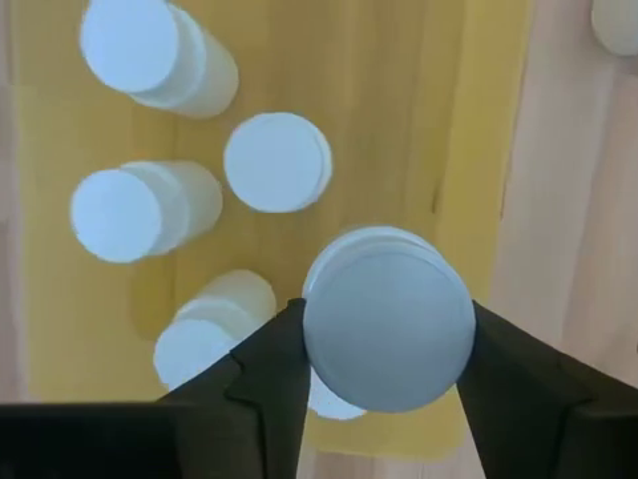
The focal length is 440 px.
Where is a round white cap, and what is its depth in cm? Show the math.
Position in the image: (278, 164)
Edges: (278, 113), (278, 212)
Size in pixels = 212 − 113 = 99 px
Physical size ≈ 3.5 cm
Distance from the camera = focal length × physical size ÷ size in pixels = 440 × 3.5 ÷ 99 = 15.6 cm
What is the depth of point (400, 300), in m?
0.089
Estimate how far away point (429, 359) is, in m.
0.089
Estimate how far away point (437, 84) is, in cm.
21.8
